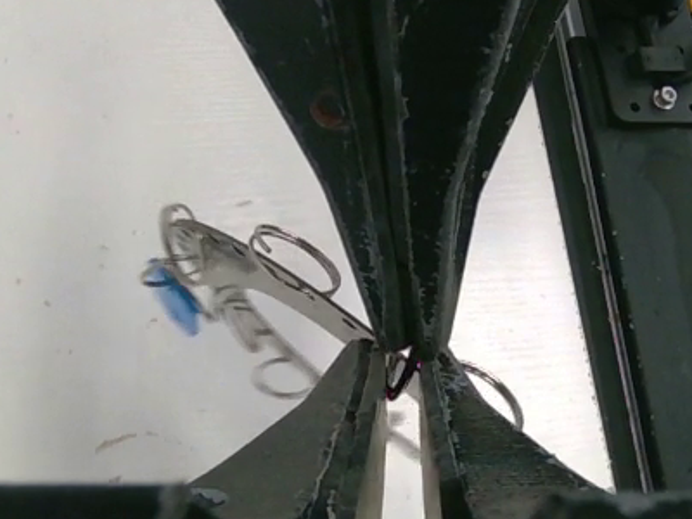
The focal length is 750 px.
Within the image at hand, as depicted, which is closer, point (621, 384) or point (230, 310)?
point (230, 310)

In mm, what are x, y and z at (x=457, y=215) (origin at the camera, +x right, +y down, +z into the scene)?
(17, -7, 112)

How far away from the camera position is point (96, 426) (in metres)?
0.340

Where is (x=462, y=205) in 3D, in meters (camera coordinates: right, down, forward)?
(0.018, -0.008, 0.113)

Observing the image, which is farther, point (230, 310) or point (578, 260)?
point (578, 260)

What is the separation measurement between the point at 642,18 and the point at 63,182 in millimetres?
344

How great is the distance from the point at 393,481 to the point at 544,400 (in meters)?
0.087

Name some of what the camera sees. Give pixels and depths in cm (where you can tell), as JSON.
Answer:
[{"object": "keyring", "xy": [262, 284]}, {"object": "blue key", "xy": [172, 300], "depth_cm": 36.2}]

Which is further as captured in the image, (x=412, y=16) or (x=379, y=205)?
(x=379, y=205)

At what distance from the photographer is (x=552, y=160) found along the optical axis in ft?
1.399

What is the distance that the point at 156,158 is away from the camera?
1.261 feet

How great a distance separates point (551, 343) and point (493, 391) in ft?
0.135

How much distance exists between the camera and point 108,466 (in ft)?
1.100

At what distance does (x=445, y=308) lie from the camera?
0.409 ft

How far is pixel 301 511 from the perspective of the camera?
0.224 ft

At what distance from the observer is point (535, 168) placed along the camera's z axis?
1.353 feet

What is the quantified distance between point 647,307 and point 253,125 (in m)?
0.234

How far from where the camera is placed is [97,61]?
397 mm
